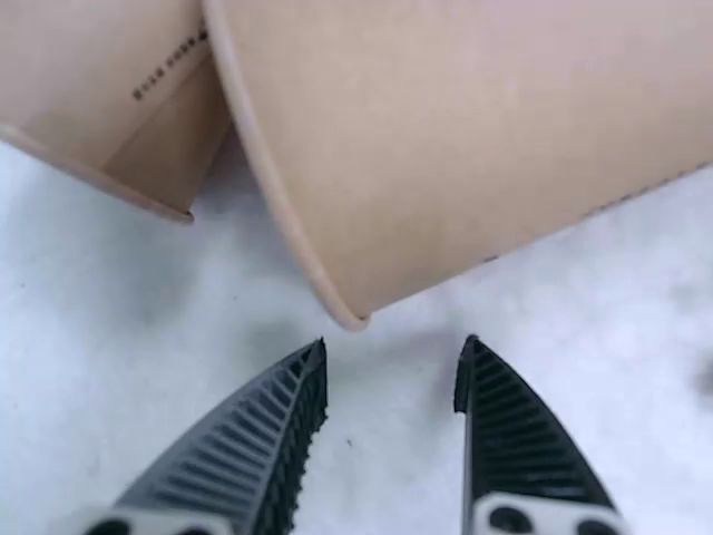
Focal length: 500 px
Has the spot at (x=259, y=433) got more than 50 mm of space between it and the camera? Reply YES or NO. YES.
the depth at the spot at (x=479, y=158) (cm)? Roughly 7.3 cm.
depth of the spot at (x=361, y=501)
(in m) It's about 0.133 m away.
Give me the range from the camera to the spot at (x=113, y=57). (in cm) 8.9 cm from the camera.
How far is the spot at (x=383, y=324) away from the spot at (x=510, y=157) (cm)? I get 7.0 cm.
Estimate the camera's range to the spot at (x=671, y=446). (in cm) Roughly 11.4 cm.
